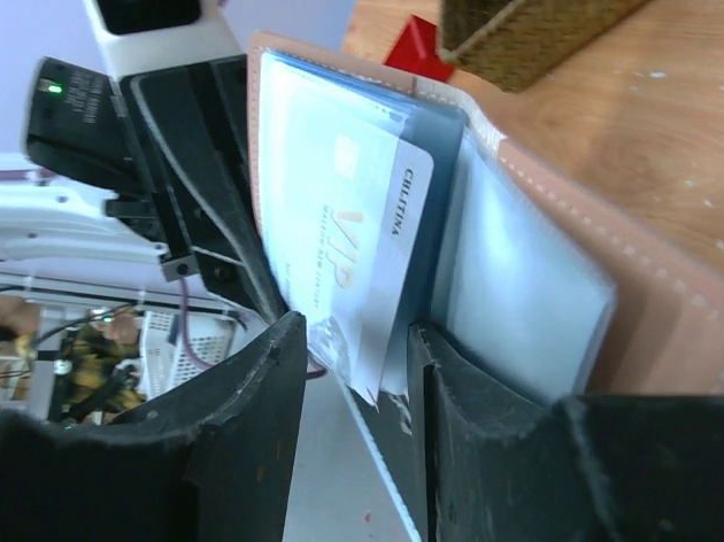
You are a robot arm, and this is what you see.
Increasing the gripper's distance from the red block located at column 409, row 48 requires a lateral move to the left.
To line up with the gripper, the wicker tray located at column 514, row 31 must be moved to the left in this image.
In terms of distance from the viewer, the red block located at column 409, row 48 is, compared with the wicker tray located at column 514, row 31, farther.
